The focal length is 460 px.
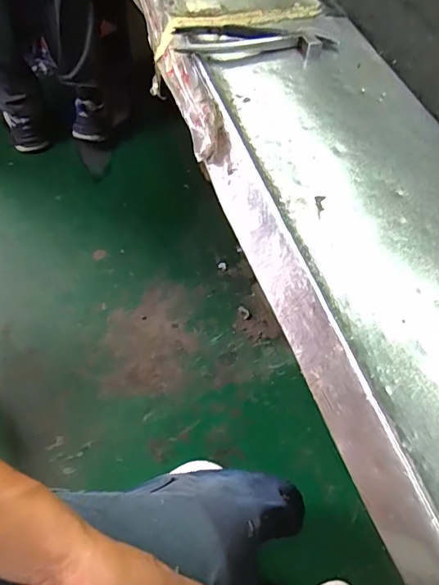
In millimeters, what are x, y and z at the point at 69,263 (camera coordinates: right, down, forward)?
(-386, -75, 1194)

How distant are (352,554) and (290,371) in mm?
384

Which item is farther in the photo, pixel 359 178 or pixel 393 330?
pixel 359 178

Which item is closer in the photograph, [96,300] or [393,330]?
[393,330]

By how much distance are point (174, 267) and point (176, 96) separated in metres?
0.70

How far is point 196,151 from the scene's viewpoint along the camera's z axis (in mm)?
494

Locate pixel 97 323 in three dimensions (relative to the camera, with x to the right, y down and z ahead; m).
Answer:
(-0.292, 0.073, 1.107)

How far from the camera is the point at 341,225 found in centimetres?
41.2

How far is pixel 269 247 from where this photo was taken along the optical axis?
0.41m

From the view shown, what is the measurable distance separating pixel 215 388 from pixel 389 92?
0.72 m

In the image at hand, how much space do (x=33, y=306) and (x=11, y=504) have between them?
0.86 metres

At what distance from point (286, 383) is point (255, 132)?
2.369 feet

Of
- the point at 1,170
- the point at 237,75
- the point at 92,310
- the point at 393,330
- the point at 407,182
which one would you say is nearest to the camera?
the point at 393,330

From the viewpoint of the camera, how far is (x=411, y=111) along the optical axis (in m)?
0.51

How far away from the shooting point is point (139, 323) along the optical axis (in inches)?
44.05

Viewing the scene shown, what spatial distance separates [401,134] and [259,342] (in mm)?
713

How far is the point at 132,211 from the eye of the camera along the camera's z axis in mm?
1330

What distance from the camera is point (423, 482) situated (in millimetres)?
296

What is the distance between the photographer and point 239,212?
439 millimetres

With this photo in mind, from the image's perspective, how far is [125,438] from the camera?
0.97m

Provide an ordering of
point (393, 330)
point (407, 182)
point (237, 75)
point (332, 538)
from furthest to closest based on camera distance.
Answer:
point (332, 538)
point (237, 75)
point (407, 182)
point (393, 330)

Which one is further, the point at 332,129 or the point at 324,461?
the point at 324,461

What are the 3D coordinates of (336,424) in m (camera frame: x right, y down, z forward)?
(0.087, 0.098, 0.345)
